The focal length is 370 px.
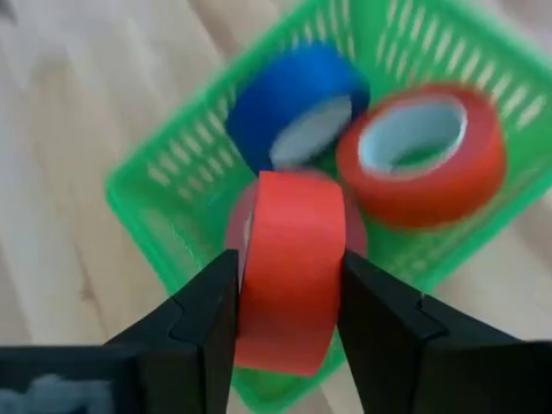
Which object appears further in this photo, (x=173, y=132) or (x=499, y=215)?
(x=173, y=132)

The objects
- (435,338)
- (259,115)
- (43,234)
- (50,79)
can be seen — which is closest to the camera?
(435,338)

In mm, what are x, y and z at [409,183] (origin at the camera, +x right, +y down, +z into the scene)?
(47, -8, 134)

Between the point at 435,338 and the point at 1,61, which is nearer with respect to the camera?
the point at 435,338

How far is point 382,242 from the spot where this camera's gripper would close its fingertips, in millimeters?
86

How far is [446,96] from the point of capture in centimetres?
15.0

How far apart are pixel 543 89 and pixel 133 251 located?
203 mm

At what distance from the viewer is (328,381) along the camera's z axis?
0.587 ft

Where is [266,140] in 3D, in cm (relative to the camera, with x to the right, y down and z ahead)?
(-0.4, -2.7, 15.4)

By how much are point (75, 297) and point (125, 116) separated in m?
0.115

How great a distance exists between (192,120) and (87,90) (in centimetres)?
13.4

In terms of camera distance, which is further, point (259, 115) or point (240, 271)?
point (259, 115)

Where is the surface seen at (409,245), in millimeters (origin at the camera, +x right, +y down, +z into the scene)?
(62, 18, 179)

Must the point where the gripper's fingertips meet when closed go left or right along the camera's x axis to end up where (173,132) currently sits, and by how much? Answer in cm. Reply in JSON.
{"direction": "left", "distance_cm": 4.8}

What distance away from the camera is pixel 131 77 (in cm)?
24.0

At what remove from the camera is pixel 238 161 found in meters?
0.194

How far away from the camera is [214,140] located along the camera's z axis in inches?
6.78

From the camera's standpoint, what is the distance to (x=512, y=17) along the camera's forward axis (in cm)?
19.8

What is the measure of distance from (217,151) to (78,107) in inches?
5.12

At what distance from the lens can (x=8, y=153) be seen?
0.248 meters

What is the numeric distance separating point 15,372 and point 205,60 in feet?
0.737

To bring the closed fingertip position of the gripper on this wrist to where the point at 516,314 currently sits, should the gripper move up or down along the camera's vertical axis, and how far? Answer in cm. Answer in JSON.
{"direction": "down", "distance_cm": 2.9}

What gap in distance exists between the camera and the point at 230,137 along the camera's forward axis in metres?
0.167

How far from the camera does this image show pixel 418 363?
0.219 feet

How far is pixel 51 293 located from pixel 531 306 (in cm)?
25.1

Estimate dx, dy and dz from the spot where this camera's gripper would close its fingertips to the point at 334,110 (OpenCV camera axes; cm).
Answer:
(1.9, -5.7, 4.5)

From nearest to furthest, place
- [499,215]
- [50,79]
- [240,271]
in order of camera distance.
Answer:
1. [240,271]
2. [499,215]
3. [50,79]
